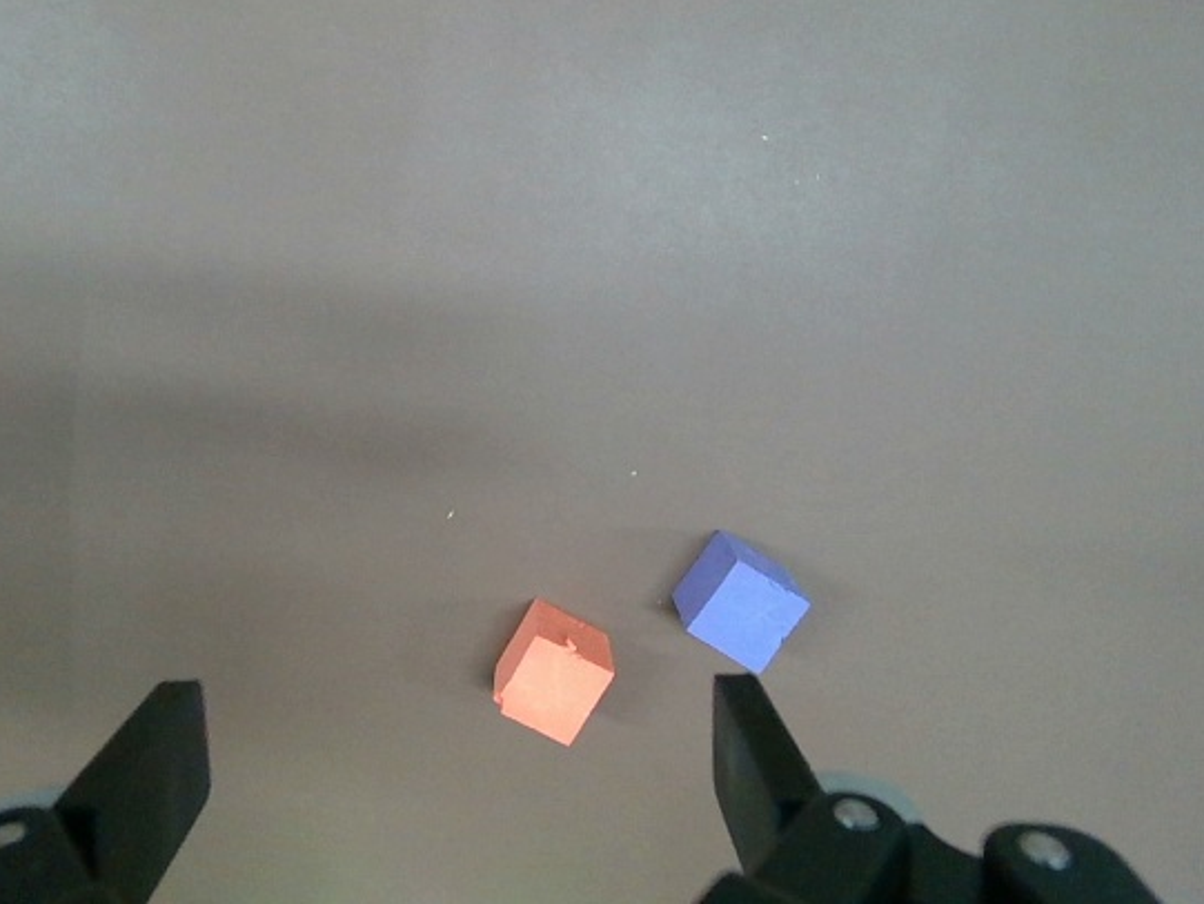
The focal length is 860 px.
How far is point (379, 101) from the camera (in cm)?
55.6
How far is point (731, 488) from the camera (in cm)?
59.8
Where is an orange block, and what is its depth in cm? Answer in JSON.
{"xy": [553, 671], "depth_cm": 56.3}
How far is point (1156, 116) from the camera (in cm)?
54.9
